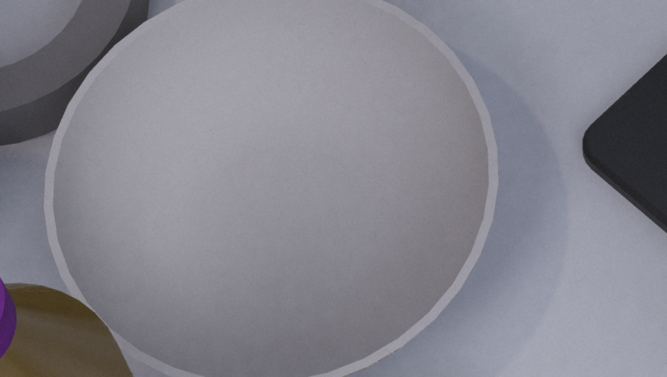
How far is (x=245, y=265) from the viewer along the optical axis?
84.7 cm

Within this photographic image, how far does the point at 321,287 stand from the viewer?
33.09 inches

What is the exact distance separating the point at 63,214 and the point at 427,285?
0.394 feet

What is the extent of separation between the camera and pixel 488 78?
872 mm

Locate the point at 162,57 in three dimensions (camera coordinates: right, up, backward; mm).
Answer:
(-57, 44, -857)

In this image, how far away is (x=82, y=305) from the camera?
68.8 centimetres

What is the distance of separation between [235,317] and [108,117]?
0.079 meters

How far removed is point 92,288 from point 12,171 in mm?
75

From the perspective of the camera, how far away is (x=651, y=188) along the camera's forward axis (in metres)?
0.838

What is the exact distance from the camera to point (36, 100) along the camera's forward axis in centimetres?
86.0

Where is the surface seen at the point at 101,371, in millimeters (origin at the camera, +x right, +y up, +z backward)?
(-61, -48, -670)

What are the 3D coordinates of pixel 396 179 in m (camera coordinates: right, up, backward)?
(0.021, 0.003, -0.853)

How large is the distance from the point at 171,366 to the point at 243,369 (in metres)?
0.029

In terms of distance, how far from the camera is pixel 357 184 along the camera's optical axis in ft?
2.806

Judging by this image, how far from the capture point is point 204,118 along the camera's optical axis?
34.12 inches

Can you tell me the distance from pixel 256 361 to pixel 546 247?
0.104 meters

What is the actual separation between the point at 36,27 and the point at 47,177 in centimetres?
9.1

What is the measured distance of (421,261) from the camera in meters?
0.833
